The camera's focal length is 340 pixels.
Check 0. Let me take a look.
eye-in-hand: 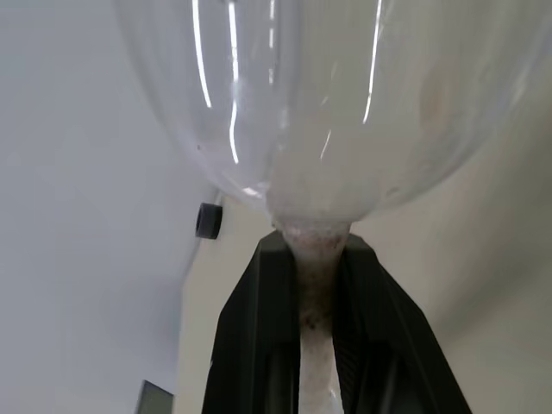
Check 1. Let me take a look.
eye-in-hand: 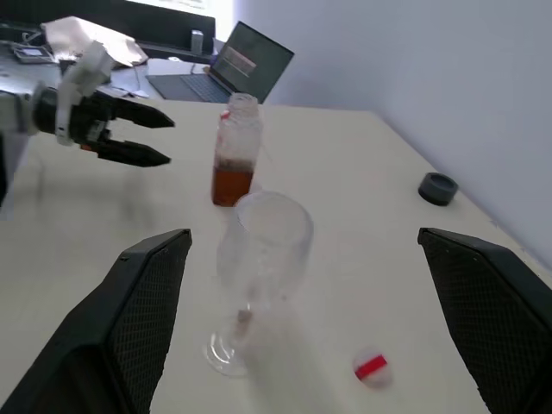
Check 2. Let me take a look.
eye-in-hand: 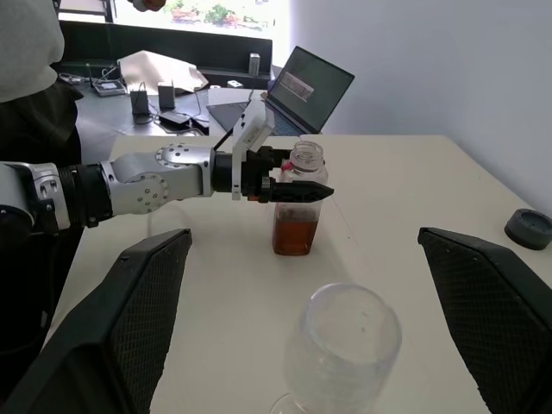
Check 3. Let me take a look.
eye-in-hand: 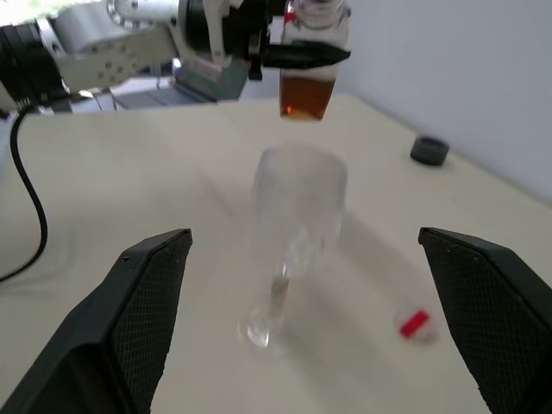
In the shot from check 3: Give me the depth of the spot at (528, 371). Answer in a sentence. In camera coordinates, the spot at (528, 371) has a depth of 61 mm.
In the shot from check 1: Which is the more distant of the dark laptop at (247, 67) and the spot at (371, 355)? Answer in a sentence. Of the dark laptop at (247, 67) and the spot at (371, 355), the one farther from the camera is the dark laptop at (247, 67).
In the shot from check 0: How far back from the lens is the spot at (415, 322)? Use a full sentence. The distance from the camera to the spot at (415, 322) comes out to 64 mm.
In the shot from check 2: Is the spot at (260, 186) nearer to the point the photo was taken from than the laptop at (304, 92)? yes
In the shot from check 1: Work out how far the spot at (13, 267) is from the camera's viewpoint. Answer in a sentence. Looking through the camera, the spot at (13, 267) is about 348 mm away.
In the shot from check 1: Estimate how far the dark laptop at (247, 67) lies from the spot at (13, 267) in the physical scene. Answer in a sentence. distance from the spot at (13, 267) to the dark laptop at (247, 67) is roughly 997 mm
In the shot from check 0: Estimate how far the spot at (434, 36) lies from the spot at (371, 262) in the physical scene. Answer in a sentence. From the spot at (371, 262) to the spot at (434, 36) it is 72 mm.
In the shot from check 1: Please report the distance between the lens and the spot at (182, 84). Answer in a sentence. The range from the camera to the spot at (182, 84) is 1174 mm.
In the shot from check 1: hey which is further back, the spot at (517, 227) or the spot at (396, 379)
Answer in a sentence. Of the spot at (517, 227) and the spot at (396, 379), the camera is farther from the spot at (517, 227).
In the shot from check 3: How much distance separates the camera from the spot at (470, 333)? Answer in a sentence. The spot at (470, 333) has a depth from the camera of 78 mm.
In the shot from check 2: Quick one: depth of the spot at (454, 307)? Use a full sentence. The distance from the camera to the spot at (454, 307) comes out to 84 mm.
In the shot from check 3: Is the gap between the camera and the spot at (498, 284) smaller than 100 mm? yes
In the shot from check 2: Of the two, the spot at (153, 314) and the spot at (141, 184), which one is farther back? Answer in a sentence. Of the two, the spot at (153, 314) and the spot at (141, 184), the farther is the spot at (141, 184).
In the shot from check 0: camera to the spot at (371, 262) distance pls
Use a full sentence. The distance from the camera to the spot at (371, 262) comes out to 72 mm.
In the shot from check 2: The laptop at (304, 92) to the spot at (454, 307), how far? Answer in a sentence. The laptop at (304, 92) and the spot at (454, 307) are 1143 mm apart.
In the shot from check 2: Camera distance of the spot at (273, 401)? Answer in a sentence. The spot at (273, 401) lies at roughly 311 mm from the camera.
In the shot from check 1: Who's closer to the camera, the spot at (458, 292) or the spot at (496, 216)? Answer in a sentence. In the comparison between the spot at (458, 292) and the spot at (496, 216), the closer to the camera is the spot at (458, 292).
